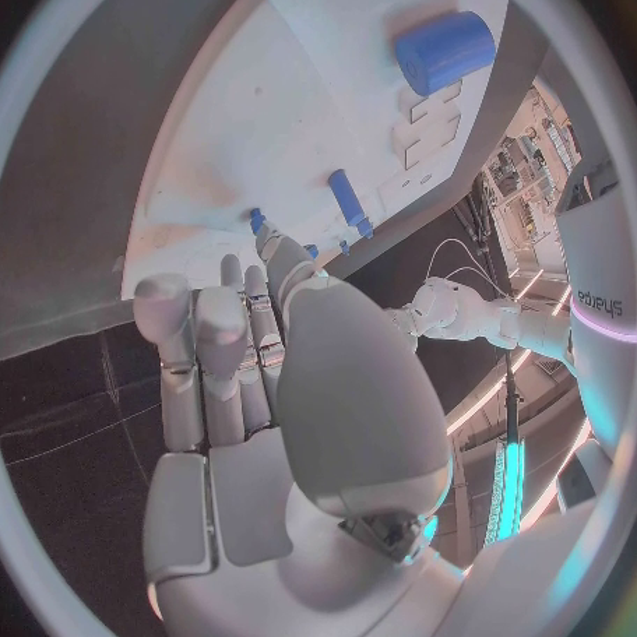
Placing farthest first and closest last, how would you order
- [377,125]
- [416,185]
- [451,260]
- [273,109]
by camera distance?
1. [451,260]
2. [416,185]
3. [377,125]
4. [273,109]

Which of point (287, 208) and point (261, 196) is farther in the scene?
point (287, 208)

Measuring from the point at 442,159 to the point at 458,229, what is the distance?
1.949 ft

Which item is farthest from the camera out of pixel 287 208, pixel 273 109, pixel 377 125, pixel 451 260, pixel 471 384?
pixel 471 384

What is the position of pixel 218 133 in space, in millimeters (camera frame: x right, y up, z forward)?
(-50, 76, 70)

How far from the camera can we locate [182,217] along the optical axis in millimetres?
102

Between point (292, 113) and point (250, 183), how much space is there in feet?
0.166

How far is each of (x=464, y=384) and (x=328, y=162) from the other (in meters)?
1.308

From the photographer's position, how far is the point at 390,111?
0.365 ft

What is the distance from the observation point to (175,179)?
75mm

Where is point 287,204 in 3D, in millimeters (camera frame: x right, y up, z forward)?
(-29, 87, 166)

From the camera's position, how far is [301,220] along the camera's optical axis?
0.679 feet

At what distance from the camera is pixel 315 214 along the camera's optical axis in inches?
8.35

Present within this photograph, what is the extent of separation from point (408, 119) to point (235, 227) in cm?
17.0

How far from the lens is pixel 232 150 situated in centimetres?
8.5

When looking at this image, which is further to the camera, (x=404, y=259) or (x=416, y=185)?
(x=404, y=259)

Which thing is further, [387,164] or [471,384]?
[471,384]

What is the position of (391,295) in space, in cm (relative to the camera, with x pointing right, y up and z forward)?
(30.3, 7.5, 75.0)

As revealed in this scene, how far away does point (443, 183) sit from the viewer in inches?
12.39

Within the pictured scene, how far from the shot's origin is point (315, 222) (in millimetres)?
231

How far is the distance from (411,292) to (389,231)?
0.333m

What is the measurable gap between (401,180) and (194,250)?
0.862 ft

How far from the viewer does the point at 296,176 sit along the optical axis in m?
0.139
